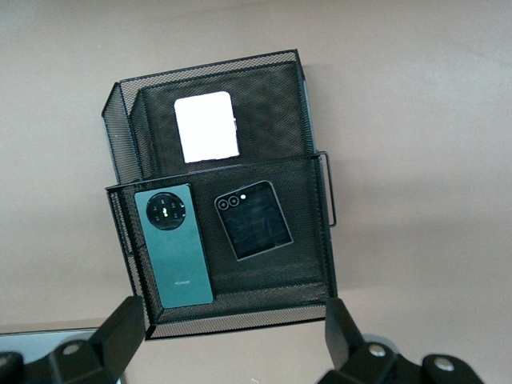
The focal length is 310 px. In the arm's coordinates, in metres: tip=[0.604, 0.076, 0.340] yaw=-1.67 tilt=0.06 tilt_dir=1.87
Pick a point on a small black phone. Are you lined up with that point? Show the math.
Small black phone: pixel (253, 219)
Going straight down, the gripper lands at: (257, 219)
Error right in the picture ≈ -0.005 m
Error up in the picture ≈ 0.000 m
Picture right, in the arm's axes = (cos(yaw), sin(yaw)) = (cos(-1.67), sin(-1.67)) = (-0.099, -0.995)
Picture up, in the arm's axes = (-sin(yaw), cos(yaw)) = (0.995, -0.099)
Move = error right × picture right + error up × picture up = -0.005 × (-0.099, -0.995) + 0.000 × (0.995, -0.099) = (0.000, 0.005) m
New position = tip + move = (0.604, 0.076) + (0.000, 0.005) = (0.604, 0.081) m
Length of the move = √(0.000² + 0.005²) = 0.005 m
Lined up (within 0.02 m)? 0.005 < 0.02, so yes
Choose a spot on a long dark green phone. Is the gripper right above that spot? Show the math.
Long dark green phone: pixel (174, 245)
Going straight down, the gripper lands at: (257, 219)
Error right in the picture ≈ -0.101 m
Error up in the picture ≈ -0.032 m
Picture right, in the arm's axes = (cos(yaw), sin(yaw)) = (cos(-1.67), sin(-1.67)) = (-0.099, -0.995)
Picture up, in the arm's axes = (-sin(yaw), cos(yaw)) = (0.995, -0.099)
Move = error right × picture right + error up × picture up = -0.101 × (-0.099, -0.995) + (-0.032) × (0.995, -0.099) = (-0.022, 0.104) m
New position = tip + move = (0.604, 0.076) + (-0.022, 0.104) = (0.582, 0.180) m
Length of the move = √((-0.022)² + 0.104²) = 0.106 m
Lined up (within 0.02 m)? 0.106 ≥ 0.02, so no
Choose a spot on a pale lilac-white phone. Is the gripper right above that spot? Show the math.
Pale lilac-white phone: pixel (208, 125)
Going straight down, the gripper lands at: (257, 219)
Error right in the picture ≈ -0.065 m
Error up in the picture ≈ 0.114 m
Picture right, in the arm's axes = (cos(yaw), sin(yaw)) = (cos(-1.67), sin(-1.67)) = (-0.099, -0.995)
Picture up, in the arm's axes = (-sin(yaw), cos(yaw)) = (0.995, -0.099)
Move = error right × picture right + error up × picture up = -0.065 × (-0.099, -0.995) + 0.114 × (0.995, -0.099) = (0.120, 0.053) m
New position = tip + move = (0.604, 0.076) + (0.120, 0.053) = (0.724, 0.129) m
Length of the move = √(0.120² + 0.053²) = 0.131 m
Lined up (within 0.02 m)? 0.131 ≥ 0.02, so no
